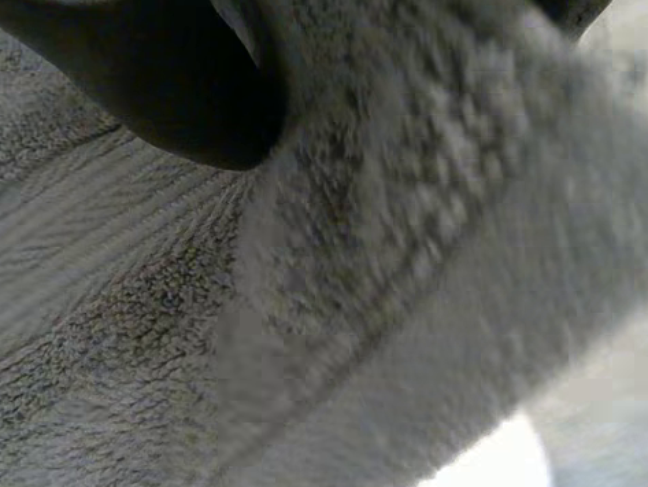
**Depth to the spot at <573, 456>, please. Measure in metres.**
0.643 metres, roughly.

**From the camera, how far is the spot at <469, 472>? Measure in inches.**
Looks like 20.0 inches.

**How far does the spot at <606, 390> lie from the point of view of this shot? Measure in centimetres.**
Approximately 60.8 centimetres.

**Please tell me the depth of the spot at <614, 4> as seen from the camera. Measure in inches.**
I'd estimate 20.3 inches.

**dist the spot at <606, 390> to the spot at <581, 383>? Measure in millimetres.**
It's about 25 millimetres.

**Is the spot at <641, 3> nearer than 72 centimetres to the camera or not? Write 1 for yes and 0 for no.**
1

